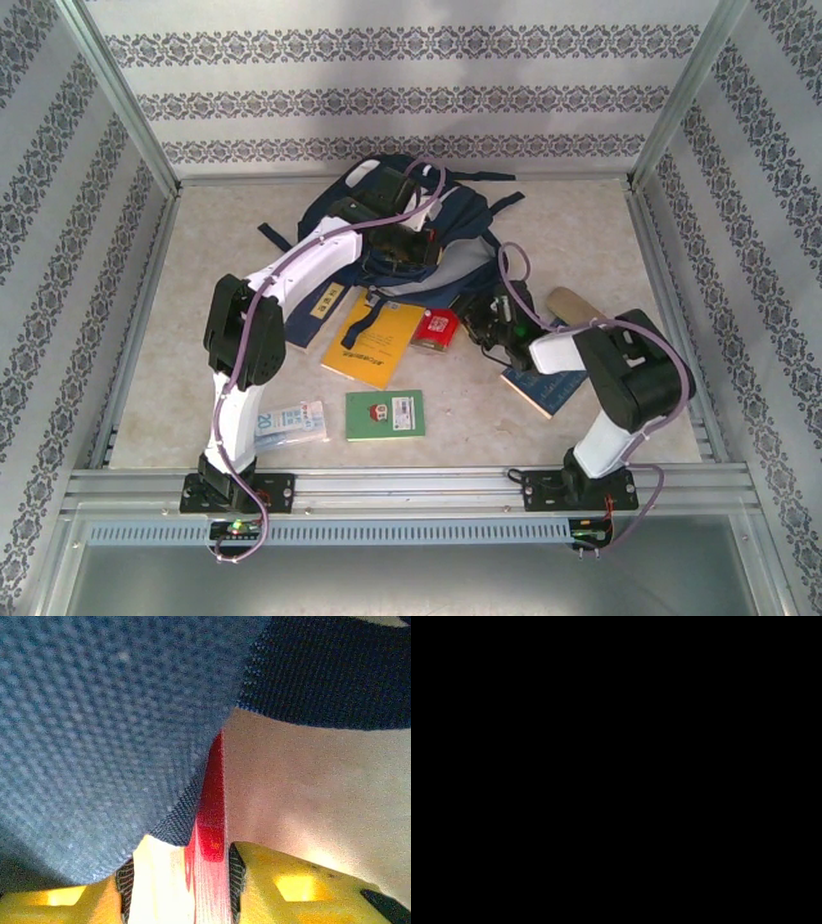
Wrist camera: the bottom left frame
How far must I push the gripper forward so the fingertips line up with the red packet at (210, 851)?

Approximately 9 mm.

